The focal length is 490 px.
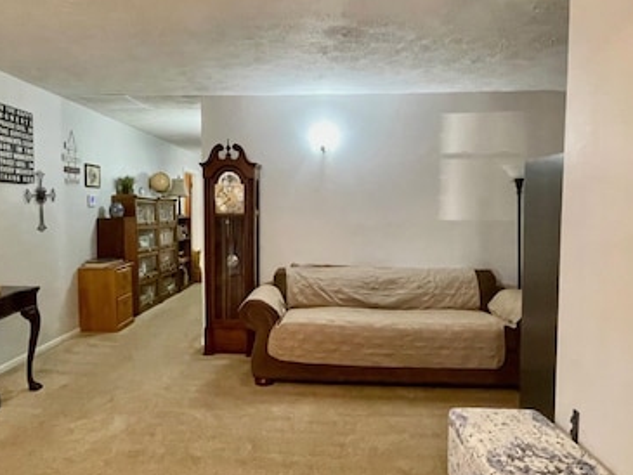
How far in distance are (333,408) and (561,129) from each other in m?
3.29

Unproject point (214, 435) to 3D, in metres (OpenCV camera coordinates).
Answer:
(-0.61, 1.18, 2.88)

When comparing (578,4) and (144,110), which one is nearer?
(578,4)

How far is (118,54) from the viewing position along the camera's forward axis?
3.28 metres

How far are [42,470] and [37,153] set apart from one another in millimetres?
2913

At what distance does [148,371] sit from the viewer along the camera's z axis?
3.95 metres

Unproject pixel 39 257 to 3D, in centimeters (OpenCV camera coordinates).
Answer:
(-253, 18, 433)

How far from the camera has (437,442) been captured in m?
2.85

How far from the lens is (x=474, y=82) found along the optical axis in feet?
13.7

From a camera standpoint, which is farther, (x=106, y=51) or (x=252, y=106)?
(x=252, y=106)

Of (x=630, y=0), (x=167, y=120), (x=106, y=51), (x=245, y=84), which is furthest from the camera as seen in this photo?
(x=167, y=120)

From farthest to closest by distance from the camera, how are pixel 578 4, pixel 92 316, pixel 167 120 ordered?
pixel 167 120 > pixel 92 316 > pixel 578 4

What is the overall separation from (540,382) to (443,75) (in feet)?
8.34

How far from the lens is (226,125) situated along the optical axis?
4701 mm

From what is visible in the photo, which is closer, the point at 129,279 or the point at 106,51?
the point at 106,51

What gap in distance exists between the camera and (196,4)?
2.49 meters

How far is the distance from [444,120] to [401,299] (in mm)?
1743

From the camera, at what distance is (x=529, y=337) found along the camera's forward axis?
8.14 ft

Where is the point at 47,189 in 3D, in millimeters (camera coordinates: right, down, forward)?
(-2520, -449, 4446)

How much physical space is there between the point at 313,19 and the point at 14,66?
2435 millimetres

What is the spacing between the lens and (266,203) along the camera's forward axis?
15.7 ft

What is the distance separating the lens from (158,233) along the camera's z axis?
6.53 meters

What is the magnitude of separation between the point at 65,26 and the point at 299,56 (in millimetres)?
1470
